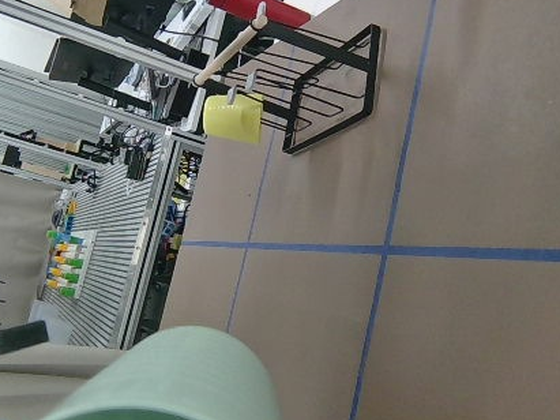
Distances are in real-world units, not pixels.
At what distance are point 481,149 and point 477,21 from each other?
151mm

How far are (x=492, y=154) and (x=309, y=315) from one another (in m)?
0.336

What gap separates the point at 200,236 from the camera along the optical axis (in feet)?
4.340

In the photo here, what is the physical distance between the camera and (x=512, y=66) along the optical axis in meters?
0.602

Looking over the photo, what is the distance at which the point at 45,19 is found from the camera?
4.241 feet

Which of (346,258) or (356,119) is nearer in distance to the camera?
(346,258)

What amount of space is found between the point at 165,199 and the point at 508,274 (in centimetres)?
158.2

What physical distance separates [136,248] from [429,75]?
1469 millimetres

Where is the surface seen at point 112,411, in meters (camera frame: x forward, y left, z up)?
(0.210, 0.056, -0.067)

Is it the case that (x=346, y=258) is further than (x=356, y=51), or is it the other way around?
(x=356, y=51)

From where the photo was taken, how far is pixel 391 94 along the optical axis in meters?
0.781

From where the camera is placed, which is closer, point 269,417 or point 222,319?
point 269,417

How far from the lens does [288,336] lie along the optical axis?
86.4 centimetres

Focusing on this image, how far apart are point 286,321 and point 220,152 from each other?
1.848 ft

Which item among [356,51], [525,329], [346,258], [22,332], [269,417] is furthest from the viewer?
[356,51]

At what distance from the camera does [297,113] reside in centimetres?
101.9

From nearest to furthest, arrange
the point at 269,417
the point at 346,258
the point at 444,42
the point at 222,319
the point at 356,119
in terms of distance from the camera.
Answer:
1. the point at 269,417
2. the point at 444,42
3. the point at 346,258
4. the point at 356,119
5. the point at 222,319

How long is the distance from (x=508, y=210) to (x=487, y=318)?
3.74 inches

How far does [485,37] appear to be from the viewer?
0.648 metres

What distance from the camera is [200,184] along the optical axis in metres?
1.421

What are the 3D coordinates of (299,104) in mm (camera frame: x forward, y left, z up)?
(1021, -31, 172)

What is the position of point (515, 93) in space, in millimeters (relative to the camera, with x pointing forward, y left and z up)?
(590, -216, 108)

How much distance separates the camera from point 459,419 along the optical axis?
21.74 inches
